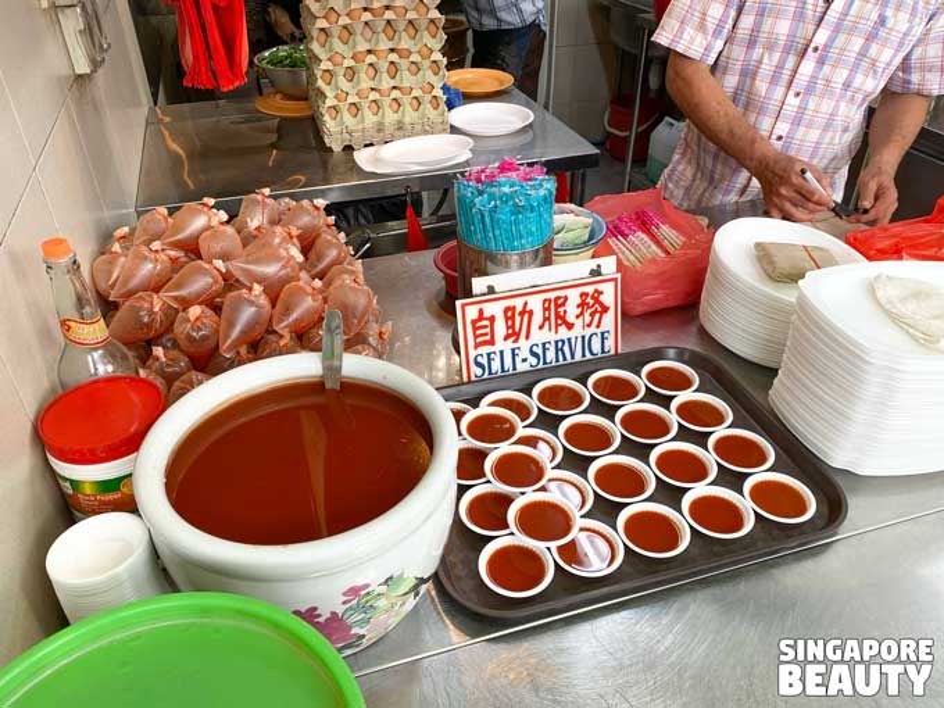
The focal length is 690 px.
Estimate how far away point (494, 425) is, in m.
1.082
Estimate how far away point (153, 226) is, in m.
1.188
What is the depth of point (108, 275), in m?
1.120
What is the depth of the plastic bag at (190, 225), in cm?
116.5
